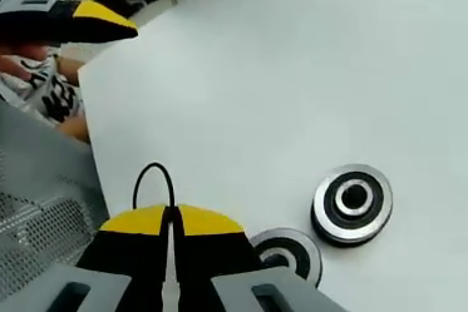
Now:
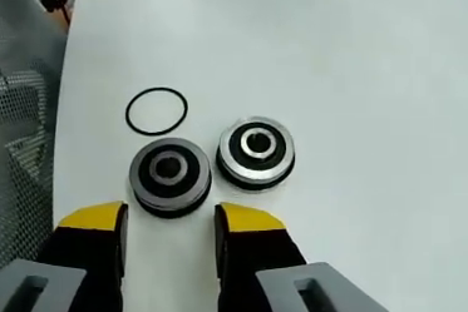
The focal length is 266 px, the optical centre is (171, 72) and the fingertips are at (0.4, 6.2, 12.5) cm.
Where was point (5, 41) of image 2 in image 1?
[25, 170]
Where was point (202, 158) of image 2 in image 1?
[303, 238]
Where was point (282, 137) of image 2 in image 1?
[373, 177]
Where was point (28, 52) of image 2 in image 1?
[53, 170]
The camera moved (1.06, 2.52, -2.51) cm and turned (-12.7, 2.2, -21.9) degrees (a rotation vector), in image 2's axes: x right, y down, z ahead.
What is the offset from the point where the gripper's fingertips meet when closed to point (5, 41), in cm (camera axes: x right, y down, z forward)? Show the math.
Match in image 1: (25, 170)
Lens distortion: too large to triangulate
Depth ≈ 20.5 cm
Right of the camera ≈ -14.9 cm
Down from the camera ≈ -2.8 cm
Offset = (right, down, depth) − fingertips = (-14.9, -2.8, 20.5) − (0.4, 6.2, 12.5) = (-15.3, -9.0, 8.0) cm
Between the fingers? no
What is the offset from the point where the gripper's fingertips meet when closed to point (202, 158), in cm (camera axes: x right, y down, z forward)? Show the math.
Match in image 1: (303, 238)
Lens distortion: too large to triangulate
Depth ≈ 13.5 cm
Right of the camera ≈ 1.6 cm
Down from the camera ≈ 4.6 cm
Offset = (right, down, depth) − fingertips = (1.6, 4.6, 13.5) − (0.4, 6.2, 12.5) = (1.2, -1.6, 1.0) cm
Between the fingers? maybe
